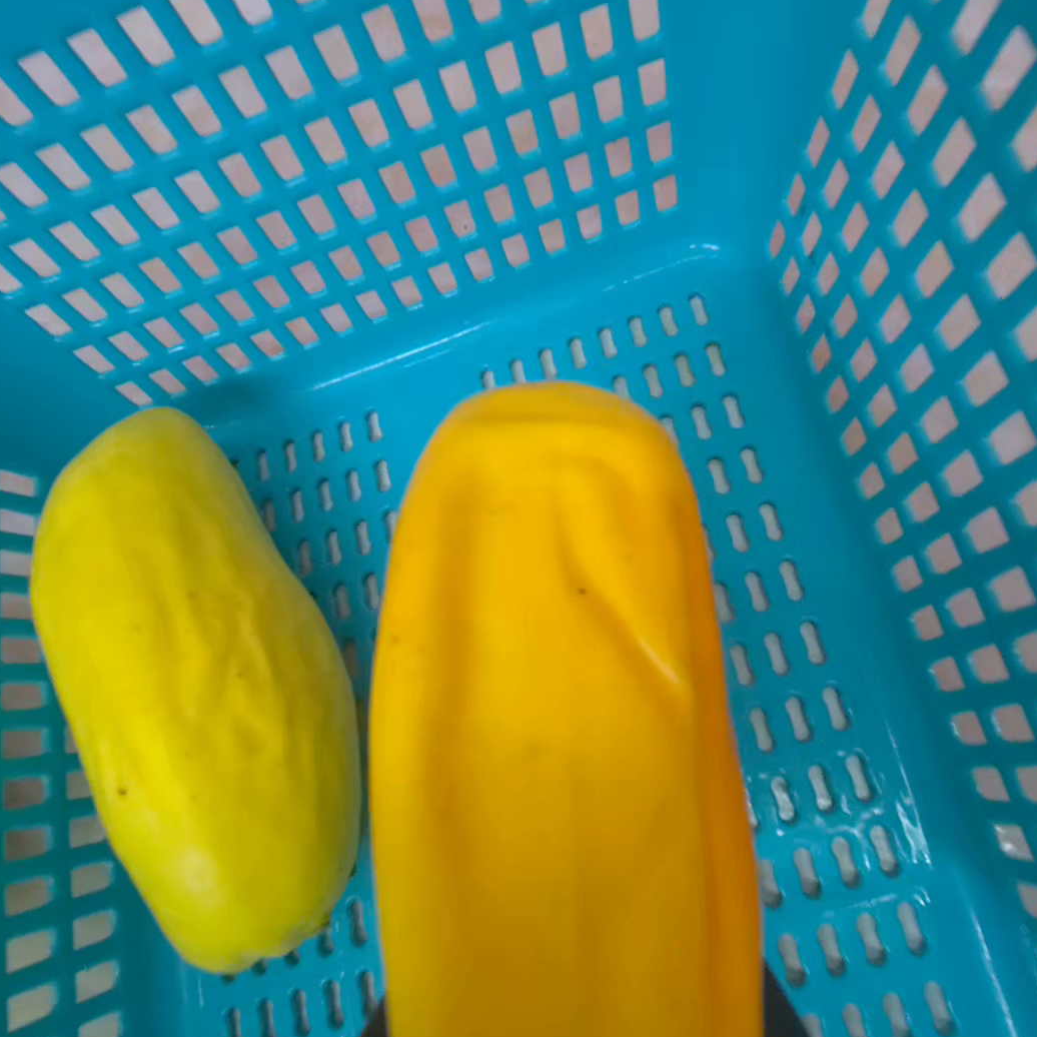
Which of the yellow fruit near (193, 685) and the longer orange-yellow fruit near (543, 706) is the camera farther from?
A. the longer orange-yellow fruit B. the yellow fruit
B

Roughly how long would you say the yellow fruit near (193, 685) is?
A. 2.3 in B. 4.5 in C. 8.8 in D. 1.2 in
B

